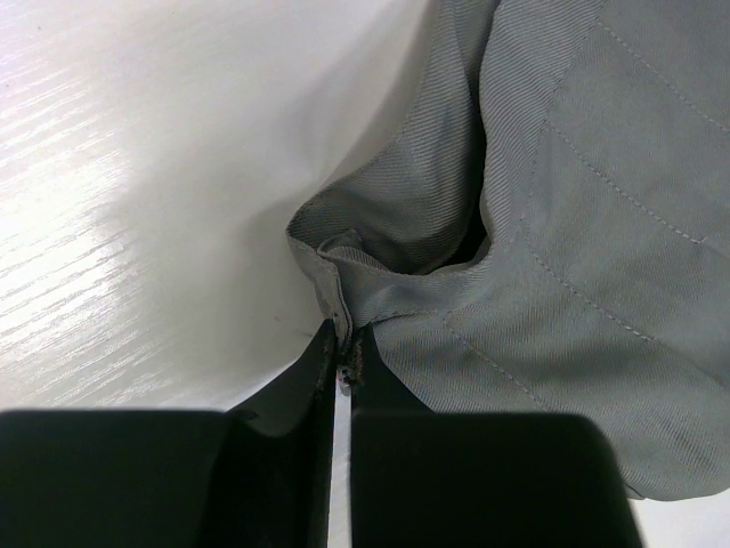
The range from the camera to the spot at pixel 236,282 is 14.2 cm.
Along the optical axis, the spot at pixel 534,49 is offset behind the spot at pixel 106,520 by 13.0 cm.
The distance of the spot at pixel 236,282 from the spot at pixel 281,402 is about 6.9 cm.
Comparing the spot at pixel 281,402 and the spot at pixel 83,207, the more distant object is the spot at pixel 83,207.
